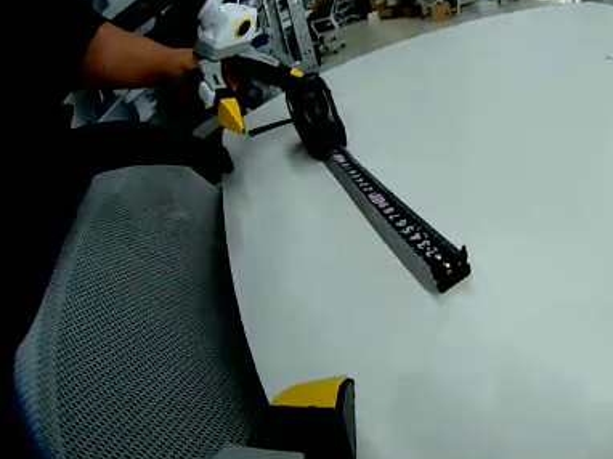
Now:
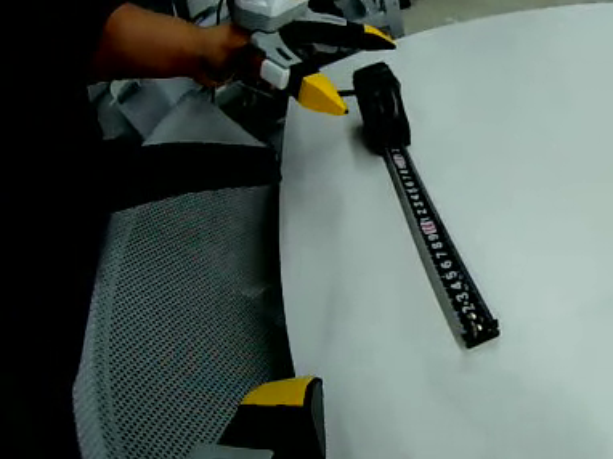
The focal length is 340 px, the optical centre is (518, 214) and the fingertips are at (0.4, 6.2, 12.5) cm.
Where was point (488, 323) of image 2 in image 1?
[456, 257]
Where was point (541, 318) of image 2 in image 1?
[505, 269]
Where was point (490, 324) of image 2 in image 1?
[458, 258]
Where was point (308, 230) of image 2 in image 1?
[257, 226]
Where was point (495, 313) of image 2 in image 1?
[460, 247]
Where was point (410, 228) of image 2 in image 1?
[358, 207]
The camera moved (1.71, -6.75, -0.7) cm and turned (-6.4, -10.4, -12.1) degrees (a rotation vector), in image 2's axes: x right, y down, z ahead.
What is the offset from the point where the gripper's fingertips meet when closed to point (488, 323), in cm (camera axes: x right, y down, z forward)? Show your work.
Same point in image 1: (456, 257)
Lens distortion: small
Corrected for the turn = (456, 257) rotated by (6.4, 10.4, 12.1) degrees = (515, 211)
Parallax in y = 211 - 323 = -112 px
Pixels from centre = 211 - 214 = -3 px
Depth = (focal length * move down - pixels from centre * move ahead) / parallax = (340 * (-6.75) - (-3) * (-0.7)) / (-112) = (-2295 - 2.1) / (-112) = -2297.1 / (-112) = 20.5 cm
Right of the camera ≈ -1.9 cm
Down from the camera ≈ 6.8 cm
From the fingertips = (right, down, depth) - fingertips = (-1.9, 6.8, 20.5) - (0.4, 6.2, 12.5) = (-2.3, 0.6, 8.0) cm
Between the fingers? no
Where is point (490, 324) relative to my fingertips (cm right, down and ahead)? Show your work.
Same point in image 1: (458, 258)
Lens distortion: small
Corrected for the turn = (458, 258) rotated by (6.4, 10.4, 12.1) degrees = (516, 213)
Parallax in y = 213 - 324 = -111 px
Pixels from centre = 213 - 214 = -1 px
Depth = (focal length * move down - pixels from centre * move ahead) / parallax = (340 * (-6.75) - (-1) * (-0.7)) / (-111) = (-2295 - 0.7) / (-111) = -2295.7 / (-111) = 20.7 cm
Right of the camera ≈ -1.8 cm
Down from the camera ≈ 7.0 cm
From the fingertips = (right, down, depth) - fingertips = (-1.8, 7.0, 20.7) - (0.4, 6.2, 12.5) = (-2.2, 0.8, 8.2) cm
Between the fingers? no
